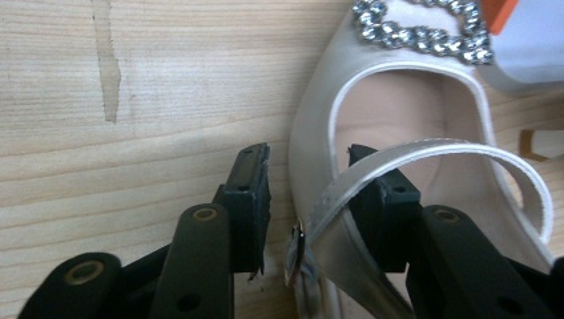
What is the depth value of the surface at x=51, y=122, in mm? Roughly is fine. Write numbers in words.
One hundred twenty-nine millimetres
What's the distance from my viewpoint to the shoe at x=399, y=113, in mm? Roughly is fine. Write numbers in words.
One hundred fifty-five millimetres
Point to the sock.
Sock not visible
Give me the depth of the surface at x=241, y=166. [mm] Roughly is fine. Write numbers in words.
Ninety-two millimetres
